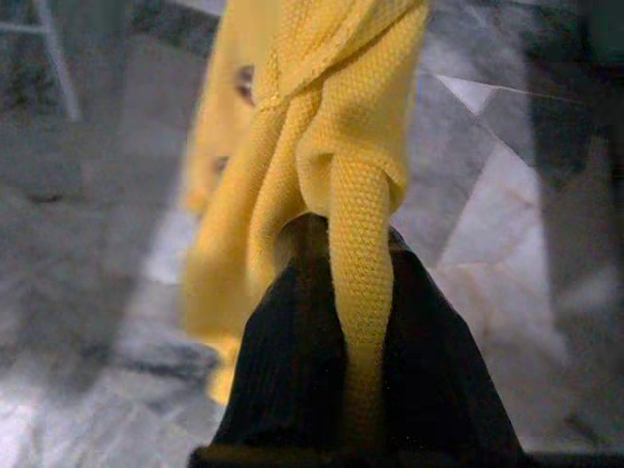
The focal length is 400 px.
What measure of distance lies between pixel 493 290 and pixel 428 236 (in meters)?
0.15

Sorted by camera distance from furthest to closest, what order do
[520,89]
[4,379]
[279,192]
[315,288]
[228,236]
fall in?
[520,89], [4,379], [228,236], [279,192], [315,288]

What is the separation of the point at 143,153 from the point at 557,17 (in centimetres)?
101.4

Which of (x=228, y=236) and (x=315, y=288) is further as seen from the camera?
(x=228, y=236)

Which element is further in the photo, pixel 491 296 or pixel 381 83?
pixel 491 296

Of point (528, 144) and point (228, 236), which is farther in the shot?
point (528, 144)

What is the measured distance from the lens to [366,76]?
64mm

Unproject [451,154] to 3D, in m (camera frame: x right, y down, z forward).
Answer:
(0.288, -0.149, 0.800)

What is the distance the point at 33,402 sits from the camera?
2.135 ft

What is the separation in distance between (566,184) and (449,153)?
0.24 m

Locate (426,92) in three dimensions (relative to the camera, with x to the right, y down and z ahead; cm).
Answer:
(25.6, -29.9, 86.7)

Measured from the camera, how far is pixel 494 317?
685 millimetres

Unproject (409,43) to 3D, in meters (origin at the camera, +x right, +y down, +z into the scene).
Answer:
(0.016, -0.030, 0.064)

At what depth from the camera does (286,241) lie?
0.275ft

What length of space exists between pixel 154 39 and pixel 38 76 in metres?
0.29

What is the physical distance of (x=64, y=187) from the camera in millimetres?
843

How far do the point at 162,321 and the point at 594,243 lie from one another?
82.0 cm

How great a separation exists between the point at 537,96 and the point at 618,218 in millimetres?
306

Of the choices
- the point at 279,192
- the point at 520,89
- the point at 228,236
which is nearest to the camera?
the point at 279,192

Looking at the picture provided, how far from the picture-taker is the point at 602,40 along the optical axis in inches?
31.91

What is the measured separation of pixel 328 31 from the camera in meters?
0.07

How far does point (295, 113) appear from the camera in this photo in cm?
7.6

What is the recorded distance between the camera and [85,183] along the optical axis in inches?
33.22
